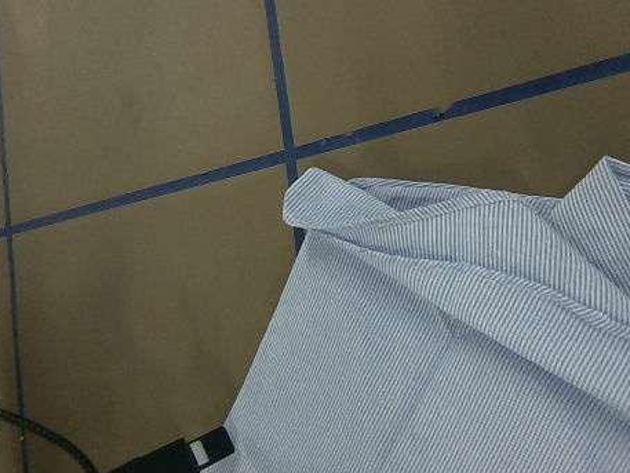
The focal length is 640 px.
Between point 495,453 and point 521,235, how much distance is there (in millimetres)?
131

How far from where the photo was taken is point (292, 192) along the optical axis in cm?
45.6

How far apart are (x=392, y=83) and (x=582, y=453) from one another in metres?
0.26

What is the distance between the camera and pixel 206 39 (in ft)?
1.78

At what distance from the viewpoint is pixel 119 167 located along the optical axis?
611 millimetres

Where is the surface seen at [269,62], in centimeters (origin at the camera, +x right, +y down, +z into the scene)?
(-3.5, -13.6, 50.0)

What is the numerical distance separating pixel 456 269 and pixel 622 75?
0.480 ft

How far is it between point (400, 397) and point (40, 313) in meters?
0.43

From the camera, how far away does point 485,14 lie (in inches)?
15.47

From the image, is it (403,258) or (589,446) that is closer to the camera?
(589,446)

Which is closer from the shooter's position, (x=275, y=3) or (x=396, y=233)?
(x=396, y=233)

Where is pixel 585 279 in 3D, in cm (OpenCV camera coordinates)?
(14.7, 2.3, 33.8)

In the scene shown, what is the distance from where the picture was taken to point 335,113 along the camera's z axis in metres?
0.46

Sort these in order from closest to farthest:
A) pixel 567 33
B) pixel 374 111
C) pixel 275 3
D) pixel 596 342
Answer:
pixel 596 342
pixel 567 33
pixel 374 111
pixel 275 3

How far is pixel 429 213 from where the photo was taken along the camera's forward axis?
1.247 feet

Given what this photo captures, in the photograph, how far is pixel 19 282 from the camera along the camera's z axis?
71.1 centimetres

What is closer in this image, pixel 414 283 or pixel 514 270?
pixel 514 270

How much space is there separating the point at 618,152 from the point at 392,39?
0.17m

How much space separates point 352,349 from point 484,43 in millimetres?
221

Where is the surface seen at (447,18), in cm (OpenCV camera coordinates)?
(8.7, -14.3, 40.9)

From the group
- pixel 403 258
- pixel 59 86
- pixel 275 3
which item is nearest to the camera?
pixel 403 258

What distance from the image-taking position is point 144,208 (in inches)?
23.21

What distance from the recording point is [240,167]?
52.0 cm
